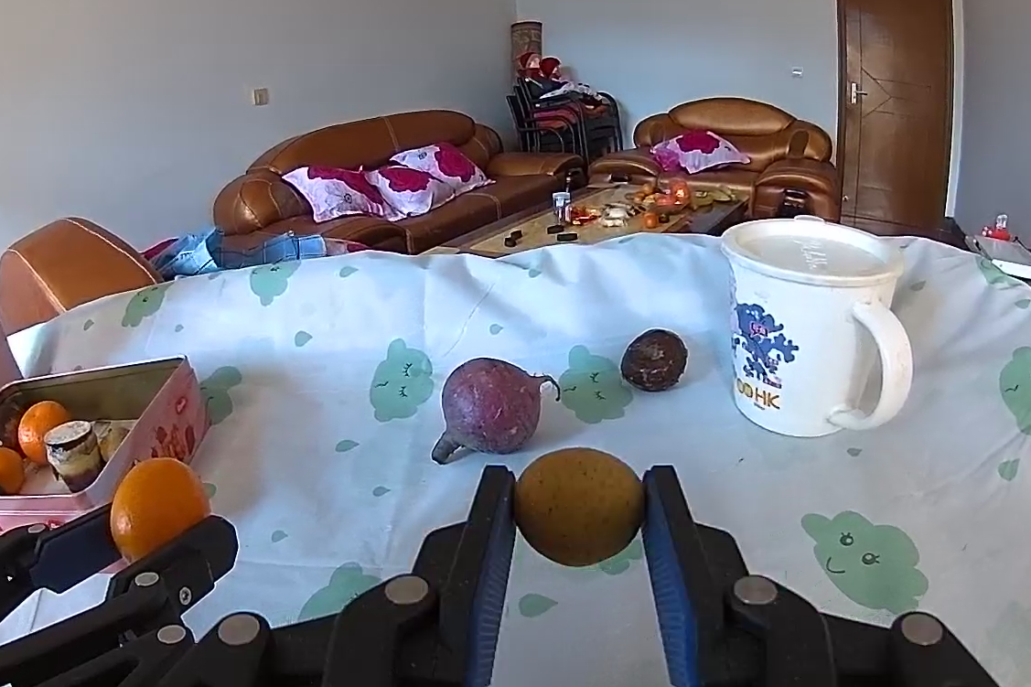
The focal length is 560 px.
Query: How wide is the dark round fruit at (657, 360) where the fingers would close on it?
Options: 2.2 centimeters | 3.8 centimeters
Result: 3.8 centimeters
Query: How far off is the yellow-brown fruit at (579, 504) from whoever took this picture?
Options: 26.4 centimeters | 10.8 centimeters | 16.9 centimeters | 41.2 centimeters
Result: 10.8 centimeters
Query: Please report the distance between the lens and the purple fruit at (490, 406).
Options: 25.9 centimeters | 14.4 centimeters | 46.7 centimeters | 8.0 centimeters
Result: 25.9 centimeters
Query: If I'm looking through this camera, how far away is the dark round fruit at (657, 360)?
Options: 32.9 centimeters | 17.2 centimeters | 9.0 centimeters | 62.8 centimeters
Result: 32.9 centimeters
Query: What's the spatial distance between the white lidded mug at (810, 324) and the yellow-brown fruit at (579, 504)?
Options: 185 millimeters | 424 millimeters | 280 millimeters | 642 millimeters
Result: 185 millimeters
